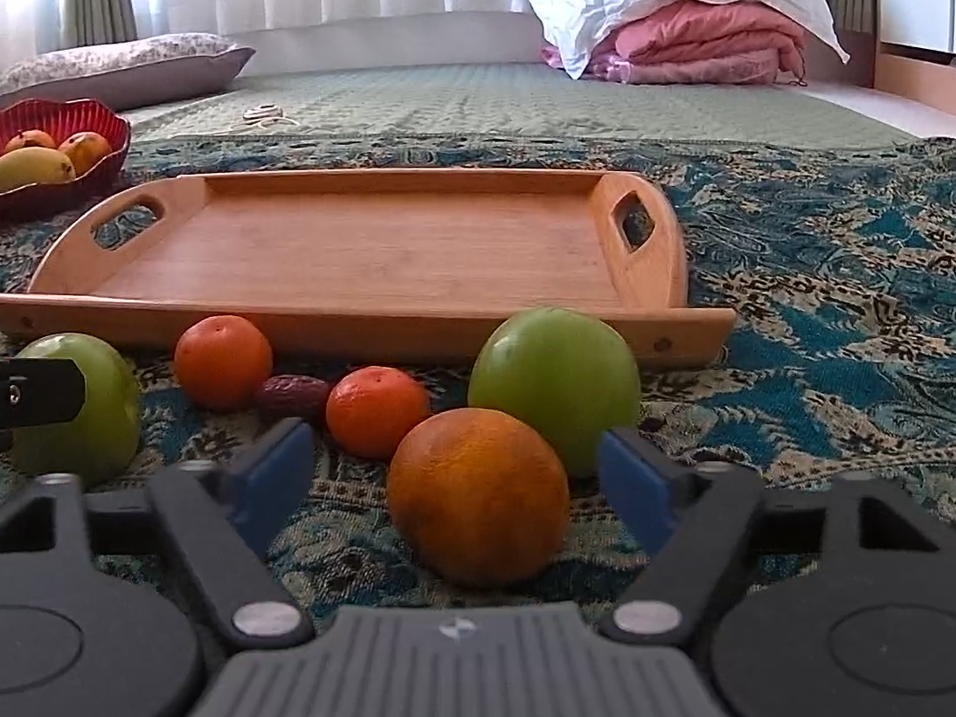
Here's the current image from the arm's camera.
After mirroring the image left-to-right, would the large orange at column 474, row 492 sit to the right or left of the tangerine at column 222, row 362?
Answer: Left.
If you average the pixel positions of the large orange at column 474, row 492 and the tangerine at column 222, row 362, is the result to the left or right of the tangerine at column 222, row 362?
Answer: Right.
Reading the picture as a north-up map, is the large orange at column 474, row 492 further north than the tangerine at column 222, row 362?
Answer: No.
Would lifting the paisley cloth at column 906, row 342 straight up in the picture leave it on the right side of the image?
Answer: Yes.
